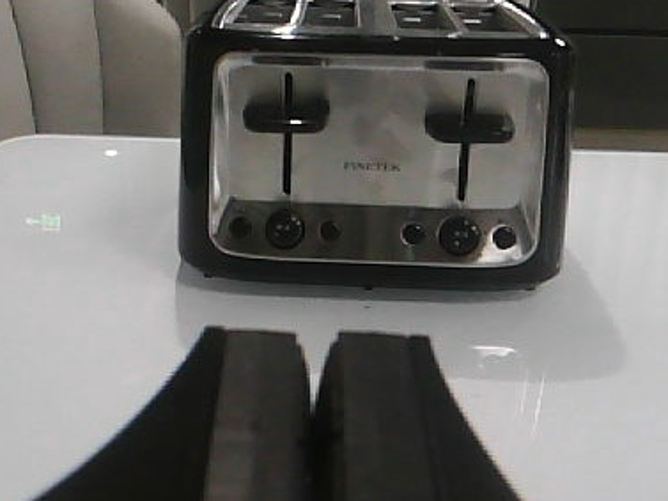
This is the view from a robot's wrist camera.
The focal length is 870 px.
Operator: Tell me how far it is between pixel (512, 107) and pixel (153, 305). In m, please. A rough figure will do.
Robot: 0.27 meters.
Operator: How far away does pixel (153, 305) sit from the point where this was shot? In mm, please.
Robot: 575 millimeters.
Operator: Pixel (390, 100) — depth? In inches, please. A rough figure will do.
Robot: 22 inches.
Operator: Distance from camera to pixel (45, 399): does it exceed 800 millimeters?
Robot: No.
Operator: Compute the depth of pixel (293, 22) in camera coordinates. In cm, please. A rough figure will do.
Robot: 59 centimeters.
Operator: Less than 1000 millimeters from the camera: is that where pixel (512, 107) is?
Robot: Yes.
